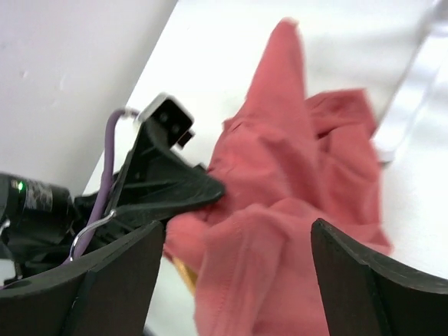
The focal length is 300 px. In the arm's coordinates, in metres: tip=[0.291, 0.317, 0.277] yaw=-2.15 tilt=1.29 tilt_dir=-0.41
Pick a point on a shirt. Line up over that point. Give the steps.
Shirt: pixel (307, 192)
Spot straight below the gripper: (349, 269)
Error right in the image ≈ -0.003 m
Error up in the image ≈ 0.057 m
Image right, in the arm's axes = (cos(yaw), sin(yaw)) = (cos(-2.15), sin(-2.15)) = (-0.547, -0.837)
Image up, in the arm's axes = (-sin(yaw), cos(yaw)) = (0.837, -0.547)
Move = error right × image right + error up × image up = -0.003 × (-0.547, -0.837) + 0.057 × (0.837, -0.547) = (0.049, -0.029) m
Goal = tip + move = (0.291, 0.317) + (0.049, -0.029) = (0.340, 0.288) m
Distance to move = √(0.049² + (-0.029)²) = 0.057 m
Lined up to begin with (within 0.02 m)? 0.057 ≥ 0.02, so no
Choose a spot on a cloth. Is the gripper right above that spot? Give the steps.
Cloth: pixel (224, 282)
Spot straight below the gripper: (349, 269)
Error right in the image ≈ -0.031 m
Error up in the image ≈ -0.024 m
Image right, in the arm's axes = (cos(yaw), sin(yaw)) = (cos(-2.15), sin(-2.15)) = (-0.547, -0.837)
Image up, in the arm's axes = (-sin(yaw), cos(yaw)) = (0.837, -0.547)
Move = error right × image right + error up × image up = -0.031 × (-0.547, -0.837) + (-0.024) × (0.837, -0.547) = (-0.003, 0.039) m
Goal = tip + move = (0.291, 0.317) + (-0.003, 0.039) = (0.288, 0.356) m
Distance to move = √((-0.003)² + 0.039²) = 0.039 m
Lined up (within 0.02 m)? 0.039 ≥ 0.02, so no
